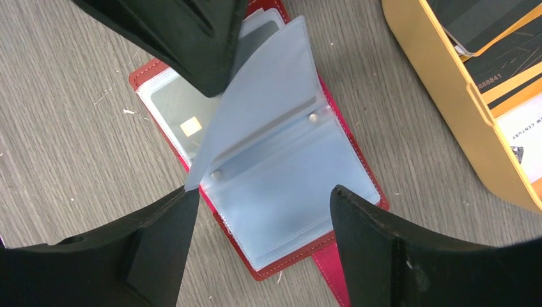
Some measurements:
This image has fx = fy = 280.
Measured at the fingertips, my distance to the whitish VIP card is 6.3 in.
